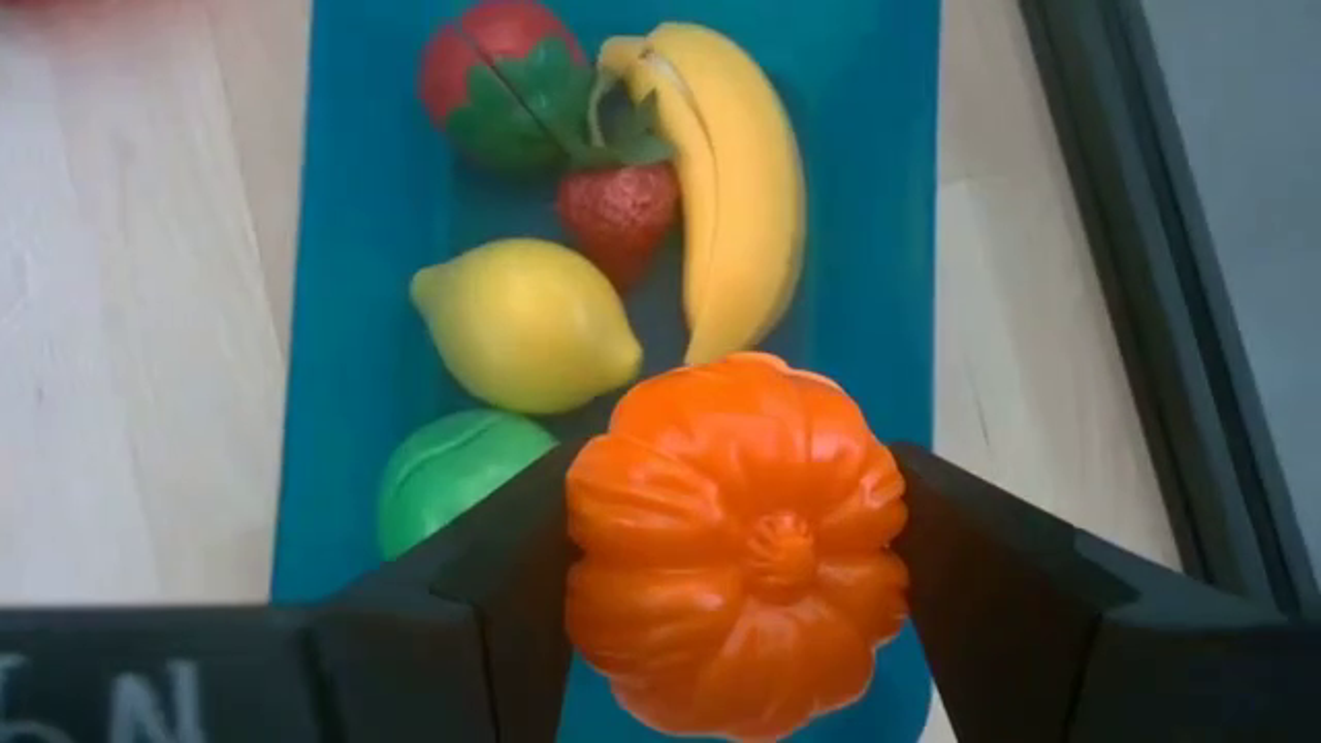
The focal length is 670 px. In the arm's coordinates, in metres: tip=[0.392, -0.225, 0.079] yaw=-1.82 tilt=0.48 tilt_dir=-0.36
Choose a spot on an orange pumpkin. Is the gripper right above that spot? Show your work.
Orange pumpkin: at (735, 607)
Spot straight below the gripper: (721, 479)
Offset right in the picture ≈ -0.002 m
Offset up in the picture ≈ -0.014 m
Picture right, in the arm's axes = (cos(yaw), sin(yaw)) = (cos(-1.82), sin(-1.82)) = (-0.247, -0.969)
Picture up, in the arm's axes = (-sin(yaw), cos(yaw)) = (0.969, -0.247)
Move = offset right * picture right + offset up * picture up = -0.002 * (-0.247, -0.969) + (-0.014) * (0.969, -0.247) = (-0.013, 0.005) m
Target = tip + move = (0.392, -0.225) + (-0.013, 0.005) = (0.379, -0.220) m
Length of the move = sqrt((-0.013)^2 + 0.005^2) = 0.014 m
Lined up (within 0.02 m)? 0.014 < 0.02, so yes
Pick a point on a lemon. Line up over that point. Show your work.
Lemon: at (521, 308)
Spot straight below the gripper: (721, 479)
Offset right in the picture ≈ -0.039 m
Offset up in the picture ≈ 0.037 m
Picture right, in the arm's axes = (cos(yaw), sin(yaw)) = (cos(-1.82), sin(-1.82)) = (-0.247, -0.969)
Picture up, in the arm's axes = (-sin(yaw), cos(yaw)) = (0.969, -0.247)
Move = offset right * picture right + offset up * picture up = -0.039 * (-0.247, -0.969) + 0.037 * (0.969, -0.247) = (0.045, 0.029) m
Target = tip + move = (0.392, -0.225) + (0.045, 0.029) = (0.437, -0.196) m
Length of the move = sqrt(0.045^2 + 0.029^2) = 0.054 m
Already lined up (within 0.02 m)? 0.054 >= 0.02, so no
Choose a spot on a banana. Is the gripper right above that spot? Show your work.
Banana: at (727, 126)
Spot straight below the gripper: (721, 479)
Offset right in the picture ≈ 0.009 m
Offset up in the picture ≈ 0.085 m
Picture right, in the arm's axes = (cos(yaw), sin(yaw)) = (cos(-1.82), sin(-1.82)) = (-0.247, -0.969)
Picture up, in the arm's axes = (-sin(yaw), cos(yaw)) = (0.969, -0.247)
Move = offset right * picture right + offset up * picture up = 0.009 * (-0.247, -0.969) + 0.085 * (0.969, -0.247) = (0.080, -0.030) m
Target = tip + move = (0.392, -0.225) + (0.080, -0.030) = (0.472, -0.255) m
Length of the move = sqrt(0.080^2 + (-0.030)^2) = 0.085 m
Lined up (within 0.02 m)? 0.085 >= 0.02, so no
